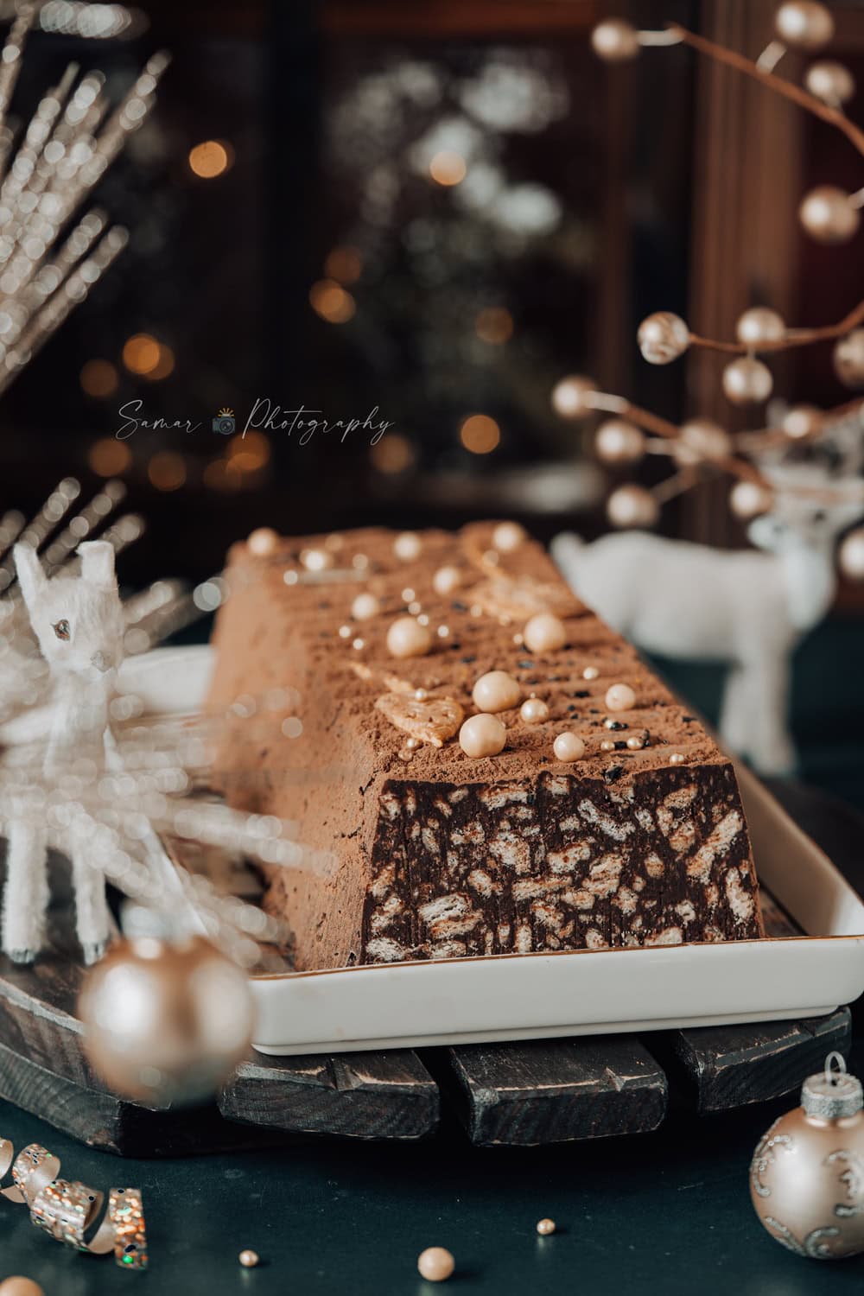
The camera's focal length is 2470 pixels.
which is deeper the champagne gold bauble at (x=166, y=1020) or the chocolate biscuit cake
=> The farther one is the chocolate biscuit cake.
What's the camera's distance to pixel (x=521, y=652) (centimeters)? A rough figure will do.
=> Its depth is about 70 centimetres.
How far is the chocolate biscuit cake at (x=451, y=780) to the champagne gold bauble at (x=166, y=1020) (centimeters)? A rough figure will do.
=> About 14 centimetres.
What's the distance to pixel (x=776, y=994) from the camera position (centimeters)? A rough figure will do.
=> Approximately 61 centimetres.
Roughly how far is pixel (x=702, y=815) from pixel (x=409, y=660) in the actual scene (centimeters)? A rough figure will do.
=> Looks like 11 centimetres.
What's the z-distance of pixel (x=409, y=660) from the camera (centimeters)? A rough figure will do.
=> 69 centimetres or so.
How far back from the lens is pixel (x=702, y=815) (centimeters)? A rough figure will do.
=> Maybe 62 centimetres.
